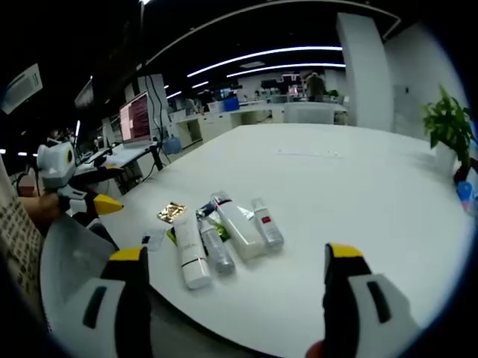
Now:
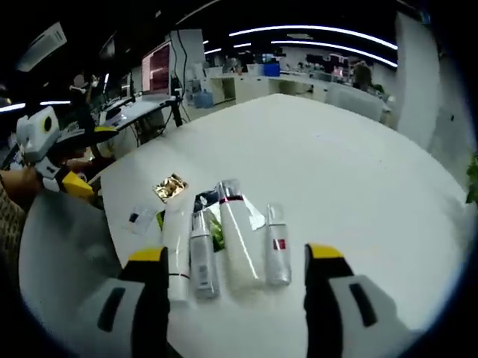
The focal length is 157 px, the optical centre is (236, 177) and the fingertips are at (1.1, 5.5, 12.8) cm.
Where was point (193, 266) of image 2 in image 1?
[208, 250]
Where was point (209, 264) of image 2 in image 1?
[220, 245]
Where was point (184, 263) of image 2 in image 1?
[200, 251]
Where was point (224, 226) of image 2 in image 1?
[224, 223]
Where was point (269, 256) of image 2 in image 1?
[261, 229]
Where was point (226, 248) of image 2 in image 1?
[231, 237]
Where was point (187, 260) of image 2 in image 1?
[202, 248]
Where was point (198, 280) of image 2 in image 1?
[216, 257]
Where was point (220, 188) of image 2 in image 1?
[213, 200]
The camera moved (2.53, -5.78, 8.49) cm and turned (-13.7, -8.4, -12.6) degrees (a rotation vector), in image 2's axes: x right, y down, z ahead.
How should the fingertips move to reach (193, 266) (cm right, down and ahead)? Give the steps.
Same point in image 1: (208, 250)
Lens distortion: too large to triangulate
Estimated depth ≈ 15.9 cm
Right of the camera ≈ -5.2 cm
Down from the camera ≈ 10.6 cm
From the fingertips = (right, down, depth) - fingertips = (-5.2, 10.6, 15.9) - (1.1, 5.5, 12.8) = (-6.3, 5.1, 3.1) cm
Is that point where the fingertips would close? no
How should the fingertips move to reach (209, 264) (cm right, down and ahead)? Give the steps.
Same point in image 1: (220, 245)
Lens distortion: too large to triangulate
Estimated depth ≈ 16.2 cm
Right of the camera ≈ -3.2 cm
Down from the camera ≈ 10.2 cm
From the fingertips = (right, down, depth) - fingertips = (-3.2, 10.2, 16.2) - (1.1, 5.5, 12.8) = (-4.3, 4.7, 3.4) cm
Is that point where the fingertips would close? no
